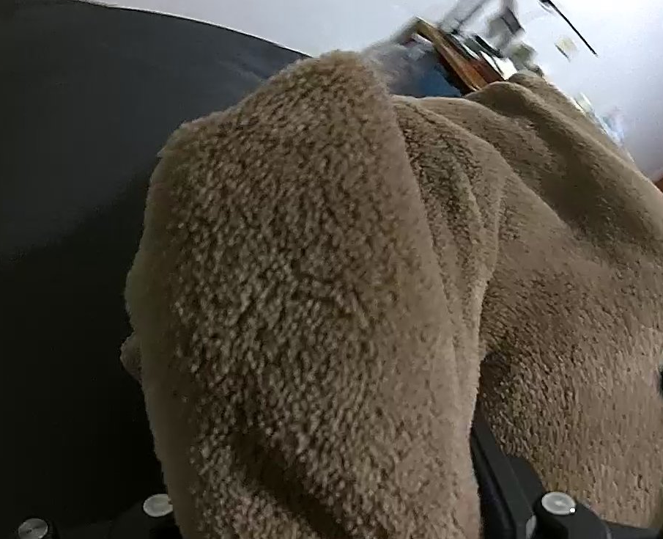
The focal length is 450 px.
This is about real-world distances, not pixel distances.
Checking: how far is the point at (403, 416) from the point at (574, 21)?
about 228.5 cm
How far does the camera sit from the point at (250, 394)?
about 7.1 cm
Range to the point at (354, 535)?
about 6.5 cm
